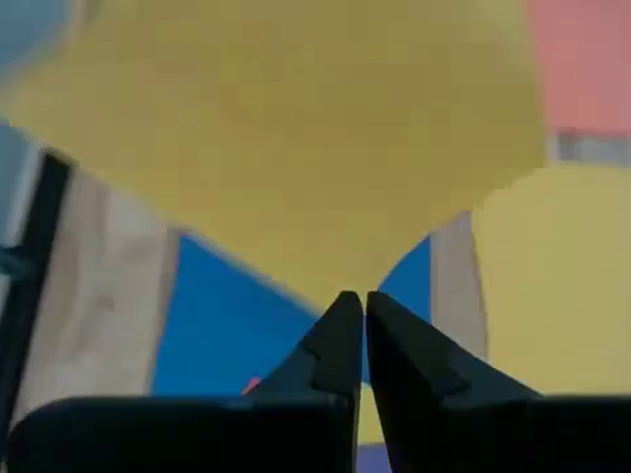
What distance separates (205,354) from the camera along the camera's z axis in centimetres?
36.8

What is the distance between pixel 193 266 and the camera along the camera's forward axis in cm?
39.0

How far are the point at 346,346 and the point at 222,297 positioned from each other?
32.4 centimetres

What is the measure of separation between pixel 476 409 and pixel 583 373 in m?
0.417

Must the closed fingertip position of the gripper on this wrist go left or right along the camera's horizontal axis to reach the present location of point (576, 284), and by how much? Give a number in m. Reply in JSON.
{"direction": "right", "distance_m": 0.241}

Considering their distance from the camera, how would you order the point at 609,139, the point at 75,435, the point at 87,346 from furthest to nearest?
the point at 609,139 → the point at 87,346 → the point at 75,435

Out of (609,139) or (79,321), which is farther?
(609,139)

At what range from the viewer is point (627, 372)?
0.382 meters

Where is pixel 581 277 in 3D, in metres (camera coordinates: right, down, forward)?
(0.261, 0.041, 0.407)

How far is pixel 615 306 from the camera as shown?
1.314 feet

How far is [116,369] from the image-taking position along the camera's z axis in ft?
1.181

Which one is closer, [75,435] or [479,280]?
[75,435]

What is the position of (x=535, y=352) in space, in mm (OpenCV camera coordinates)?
(203, 107, 384)

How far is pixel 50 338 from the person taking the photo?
364 mm

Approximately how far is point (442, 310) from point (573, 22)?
39.5 cm

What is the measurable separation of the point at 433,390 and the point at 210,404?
3.6 centimetres

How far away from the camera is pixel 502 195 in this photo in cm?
42.9

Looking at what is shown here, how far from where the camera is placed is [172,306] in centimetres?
37.8

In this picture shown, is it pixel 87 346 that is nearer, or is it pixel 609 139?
pixel 87 346

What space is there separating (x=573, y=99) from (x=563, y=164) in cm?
8.8

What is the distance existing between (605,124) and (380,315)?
50.7 cm

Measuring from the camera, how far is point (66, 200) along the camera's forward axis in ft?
1.314

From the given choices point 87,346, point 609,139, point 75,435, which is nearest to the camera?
point 75,435

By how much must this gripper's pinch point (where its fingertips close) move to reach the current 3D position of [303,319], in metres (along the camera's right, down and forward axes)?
(-0.024, 0.055, 0.273)

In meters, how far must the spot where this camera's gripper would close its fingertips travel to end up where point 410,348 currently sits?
0.037

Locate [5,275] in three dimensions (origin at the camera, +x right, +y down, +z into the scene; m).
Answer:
(-0.256, 0.032, 0.356)

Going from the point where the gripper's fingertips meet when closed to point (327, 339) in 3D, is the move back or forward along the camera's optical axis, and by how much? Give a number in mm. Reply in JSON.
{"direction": "back", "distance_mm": 33}
